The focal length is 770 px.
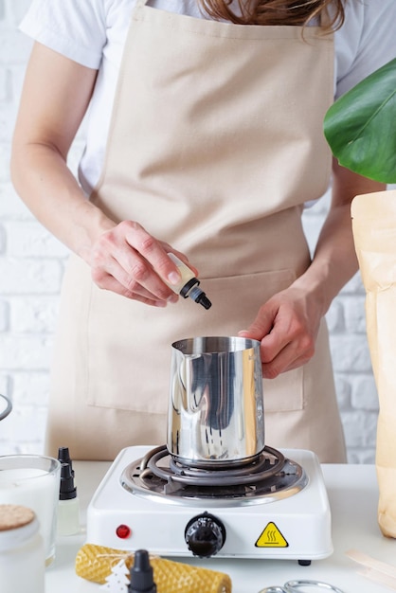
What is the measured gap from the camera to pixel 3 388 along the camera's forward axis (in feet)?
6.26

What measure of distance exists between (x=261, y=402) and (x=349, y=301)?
1.10m

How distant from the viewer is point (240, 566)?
743mm

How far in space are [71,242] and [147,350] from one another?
7.9 inches

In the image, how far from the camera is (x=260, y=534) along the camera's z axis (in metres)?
0.73

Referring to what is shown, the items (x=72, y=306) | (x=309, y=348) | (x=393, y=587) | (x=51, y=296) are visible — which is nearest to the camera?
(x=393, y=587)

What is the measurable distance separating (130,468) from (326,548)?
234mm

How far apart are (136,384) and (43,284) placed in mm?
774

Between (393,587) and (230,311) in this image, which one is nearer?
(393,587)

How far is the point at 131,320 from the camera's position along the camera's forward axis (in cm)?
120

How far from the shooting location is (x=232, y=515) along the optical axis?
73cm

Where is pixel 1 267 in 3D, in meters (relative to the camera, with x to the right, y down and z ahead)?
(-0.48, -0.07, 1.88)

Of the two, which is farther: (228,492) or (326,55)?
(326,55)

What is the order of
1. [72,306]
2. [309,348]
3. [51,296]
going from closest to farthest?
1. [309,348]
2. [72,306]
3. [51,296]

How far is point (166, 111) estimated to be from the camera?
1.18m

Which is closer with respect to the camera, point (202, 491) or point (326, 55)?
point (202, 491)

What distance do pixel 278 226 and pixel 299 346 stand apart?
26 cm

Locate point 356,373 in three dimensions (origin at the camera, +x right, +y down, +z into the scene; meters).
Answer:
(0.39, 0.19, 1.90)

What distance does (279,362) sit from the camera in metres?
1.01

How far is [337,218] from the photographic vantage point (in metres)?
1.32

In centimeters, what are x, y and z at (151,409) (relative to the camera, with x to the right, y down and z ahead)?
(-7, 17, 118)

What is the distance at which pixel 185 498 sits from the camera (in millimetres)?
748

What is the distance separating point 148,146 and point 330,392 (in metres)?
0.50
